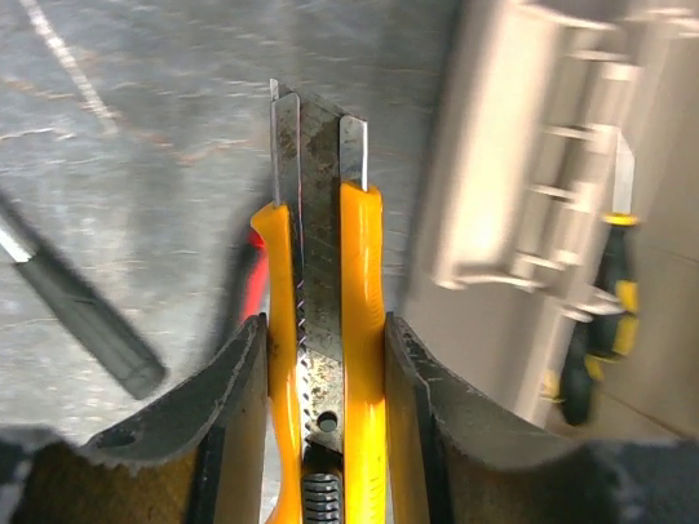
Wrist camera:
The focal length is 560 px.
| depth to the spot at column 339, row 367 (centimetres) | 14 |
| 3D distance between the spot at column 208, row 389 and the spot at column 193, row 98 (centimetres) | 16 |
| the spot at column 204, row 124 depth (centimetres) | 22 |
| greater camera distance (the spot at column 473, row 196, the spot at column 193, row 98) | spot at column 193, row 98 |
